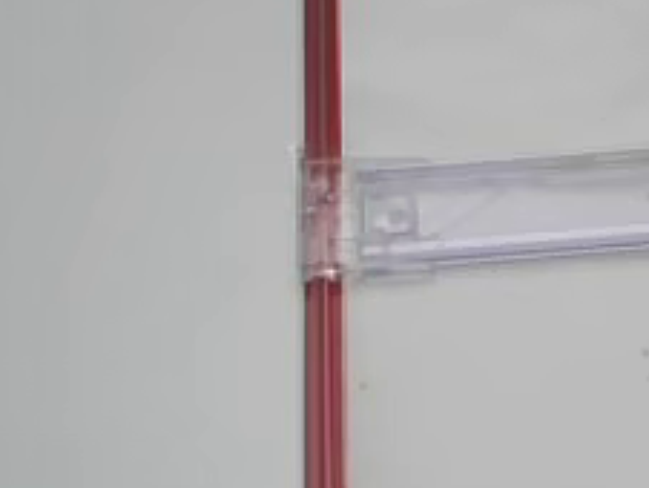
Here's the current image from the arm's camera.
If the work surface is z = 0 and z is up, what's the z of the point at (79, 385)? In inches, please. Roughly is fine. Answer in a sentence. Relative to the work surface, the height of the point at (79, 385) is 0 inches.
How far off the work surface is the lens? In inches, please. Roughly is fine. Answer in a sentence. The lens's height over the work surface is 13 inches.
